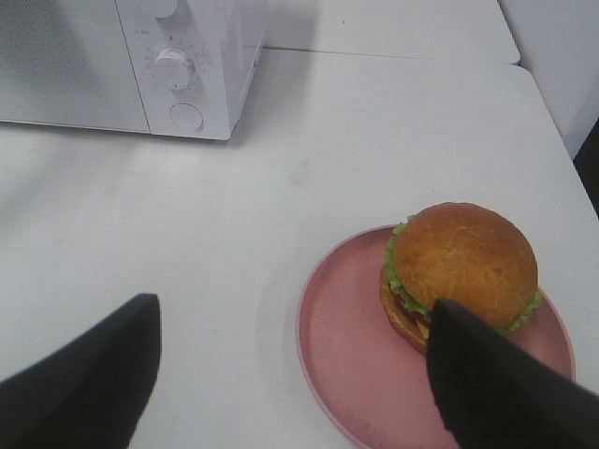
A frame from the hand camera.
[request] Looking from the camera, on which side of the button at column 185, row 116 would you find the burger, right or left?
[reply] right
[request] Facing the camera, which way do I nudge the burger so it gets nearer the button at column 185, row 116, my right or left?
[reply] right
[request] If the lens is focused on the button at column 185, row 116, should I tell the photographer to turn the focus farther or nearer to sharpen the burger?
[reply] nearer
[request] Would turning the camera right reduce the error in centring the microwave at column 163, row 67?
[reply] no
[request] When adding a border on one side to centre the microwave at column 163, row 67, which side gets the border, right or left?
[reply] left
